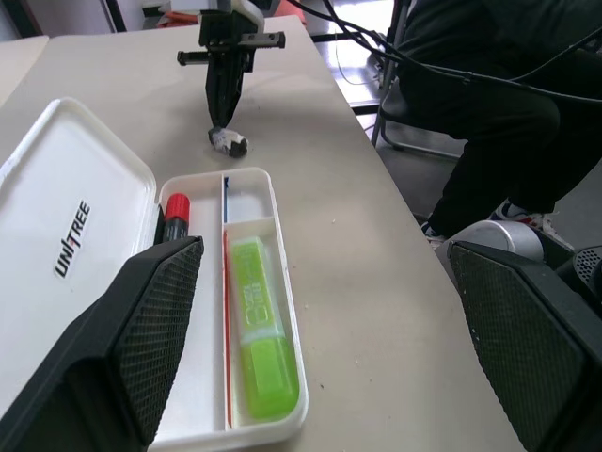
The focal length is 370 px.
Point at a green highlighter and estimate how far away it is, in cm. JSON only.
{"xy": [266, 353], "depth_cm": 19.0}
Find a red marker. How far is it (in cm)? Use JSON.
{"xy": [179, 202], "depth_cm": 28.0}
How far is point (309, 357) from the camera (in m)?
0.20
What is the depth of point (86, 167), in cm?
22.8
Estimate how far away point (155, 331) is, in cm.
7.1
